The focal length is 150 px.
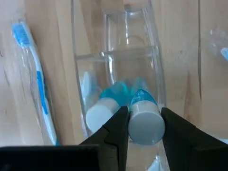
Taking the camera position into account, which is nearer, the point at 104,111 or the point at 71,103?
the point at 104,111

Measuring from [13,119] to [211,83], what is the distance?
0.284 metres

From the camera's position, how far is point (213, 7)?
15.4 centimetres

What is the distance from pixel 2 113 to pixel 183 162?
0.896 feet

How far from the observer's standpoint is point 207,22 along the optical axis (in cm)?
15.7

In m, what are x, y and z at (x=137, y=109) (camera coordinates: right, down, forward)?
(0.014, 0.014, 0.091)

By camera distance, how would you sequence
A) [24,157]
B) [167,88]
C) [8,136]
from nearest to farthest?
[24,157], [167,88], [8,136]

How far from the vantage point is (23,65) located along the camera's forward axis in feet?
0.733

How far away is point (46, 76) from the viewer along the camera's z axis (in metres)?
0.219

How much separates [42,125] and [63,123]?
3.2cm

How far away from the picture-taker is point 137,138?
0.285 feet

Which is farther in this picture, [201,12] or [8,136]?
[8,136]

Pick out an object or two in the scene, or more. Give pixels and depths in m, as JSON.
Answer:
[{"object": "teal white-capped bottle", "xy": [144, 119], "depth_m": 0.085}]

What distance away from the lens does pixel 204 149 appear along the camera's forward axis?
0.051 metres

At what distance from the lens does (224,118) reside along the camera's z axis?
0.174 m

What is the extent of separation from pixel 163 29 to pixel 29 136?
0.248 m

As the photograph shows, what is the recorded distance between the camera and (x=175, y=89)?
0.593 ft

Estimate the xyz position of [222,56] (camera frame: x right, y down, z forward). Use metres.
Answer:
(0.122, -0.033, 0.161)
